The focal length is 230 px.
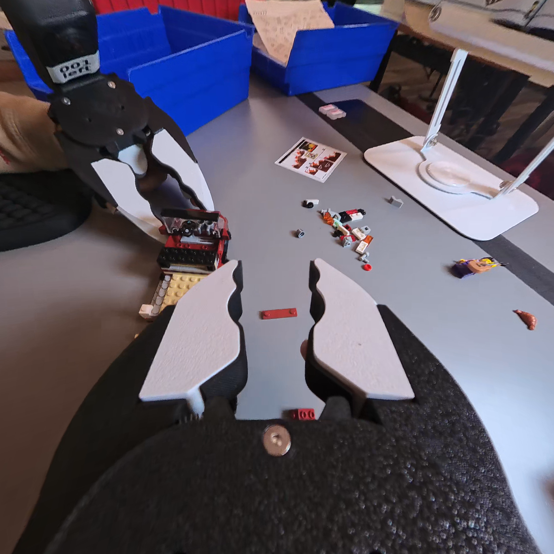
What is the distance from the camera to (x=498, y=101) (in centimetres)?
135.8

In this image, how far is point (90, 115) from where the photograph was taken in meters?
0.201

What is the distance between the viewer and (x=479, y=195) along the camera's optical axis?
0.340 m

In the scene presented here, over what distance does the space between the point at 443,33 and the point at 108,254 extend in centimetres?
43.5

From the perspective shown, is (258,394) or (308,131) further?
(308,131)

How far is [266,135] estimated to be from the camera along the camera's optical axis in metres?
0.402

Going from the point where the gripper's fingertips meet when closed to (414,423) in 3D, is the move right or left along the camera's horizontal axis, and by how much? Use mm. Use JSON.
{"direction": "right", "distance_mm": 33}

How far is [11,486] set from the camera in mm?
142

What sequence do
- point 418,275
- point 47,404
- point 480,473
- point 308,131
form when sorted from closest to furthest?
point 480,473 < point 47,404 < point 418,275 < point 308,131

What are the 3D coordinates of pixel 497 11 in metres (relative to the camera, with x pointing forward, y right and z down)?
(0.220, 0.209, -0.250)

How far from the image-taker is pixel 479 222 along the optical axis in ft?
1.003

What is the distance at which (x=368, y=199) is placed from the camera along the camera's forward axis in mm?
324

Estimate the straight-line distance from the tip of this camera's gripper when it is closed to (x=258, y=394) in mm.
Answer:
107

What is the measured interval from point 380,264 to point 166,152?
250 mm

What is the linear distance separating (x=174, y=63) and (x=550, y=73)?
39.7cm

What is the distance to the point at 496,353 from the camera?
21.2 centimetres

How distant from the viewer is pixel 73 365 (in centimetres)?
18.3

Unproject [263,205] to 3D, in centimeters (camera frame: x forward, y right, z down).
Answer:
(30.2, -1.8, -9.2)

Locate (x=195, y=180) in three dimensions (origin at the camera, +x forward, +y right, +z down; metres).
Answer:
(0.235, -0.082, -0.098)

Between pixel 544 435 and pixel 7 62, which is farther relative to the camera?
pixel 7 62

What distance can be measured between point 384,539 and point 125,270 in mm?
264

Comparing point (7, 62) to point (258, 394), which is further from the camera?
point (7, 62)

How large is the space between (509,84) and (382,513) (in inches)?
81.54

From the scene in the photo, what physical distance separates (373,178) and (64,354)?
416 mm

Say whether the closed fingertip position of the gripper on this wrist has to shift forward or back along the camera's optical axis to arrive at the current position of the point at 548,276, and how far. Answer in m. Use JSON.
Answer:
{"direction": "forward", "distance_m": 0.123}

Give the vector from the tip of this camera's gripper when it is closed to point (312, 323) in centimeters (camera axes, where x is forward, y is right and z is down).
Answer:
(7.1, 3.3, 5.2)

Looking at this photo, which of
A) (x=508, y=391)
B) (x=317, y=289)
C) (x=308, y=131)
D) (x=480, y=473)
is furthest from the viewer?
(x=308, y=131)
